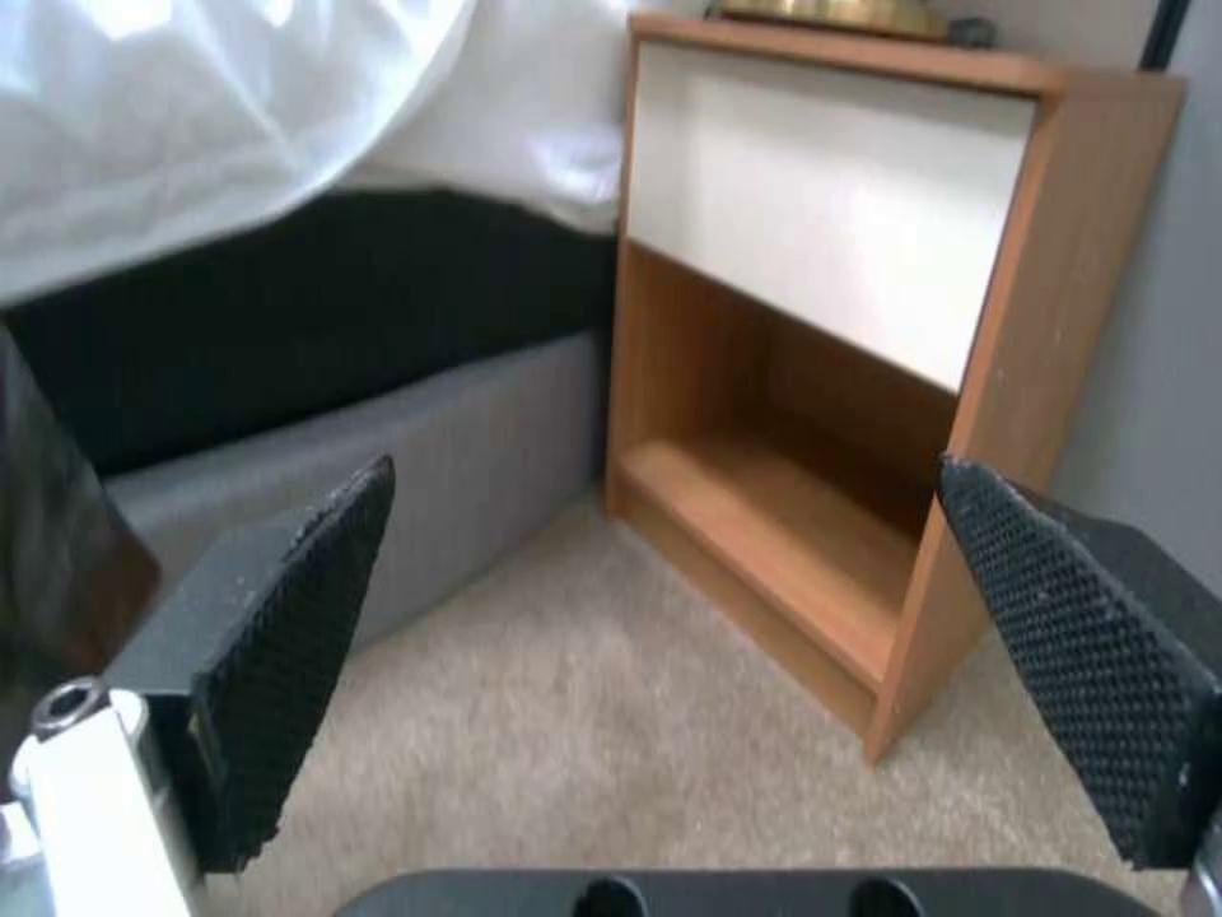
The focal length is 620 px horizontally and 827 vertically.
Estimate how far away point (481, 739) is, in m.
0.567
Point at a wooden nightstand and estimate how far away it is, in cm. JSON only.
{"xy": [876, 233], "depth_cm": 47.5}
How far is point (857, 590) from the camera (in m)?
0.651
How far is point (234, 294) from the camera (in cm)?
46.5
